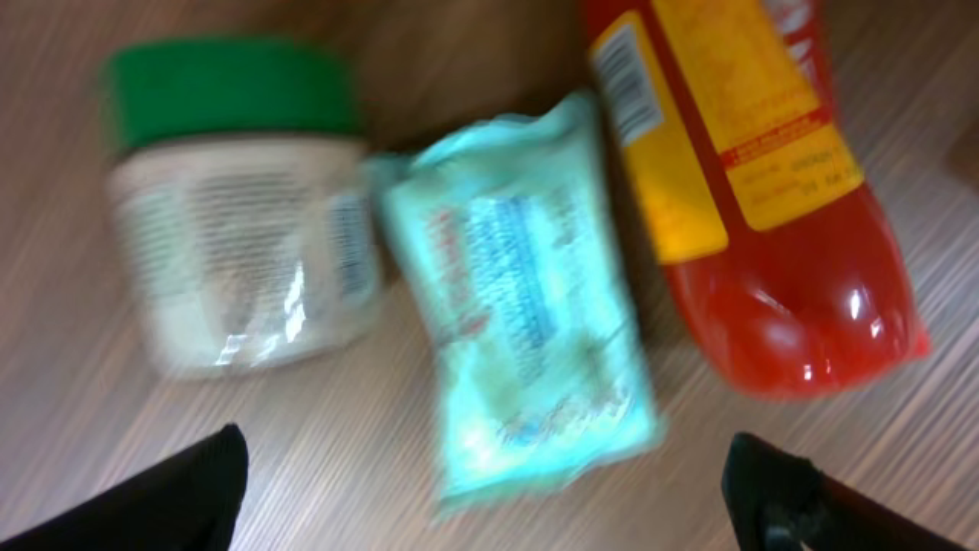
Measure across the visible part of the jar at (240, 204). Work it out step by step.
Actual size ≈ 8.5 cm
Edge pixels: (223, 38), (257, 367)
Size in the image = √((257 − 223)² + (367 − 38)²) = 331 px
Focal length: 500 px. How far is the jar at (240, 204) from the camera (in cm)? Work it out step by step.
Distance from the camera = focal length × actual size / size in the image = 500 × 8.5 / 331 = 12.8 cm
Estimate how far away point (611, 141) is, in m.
0.18
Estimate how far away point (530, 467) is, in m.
0.17
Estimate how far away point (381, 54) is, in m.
0.18
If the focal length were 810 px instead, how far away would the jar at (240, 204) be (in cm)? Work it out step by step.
Distance from the camera = focal length × actual size / size in the image = 810 × 8.5 / 331 = 20.8 cm
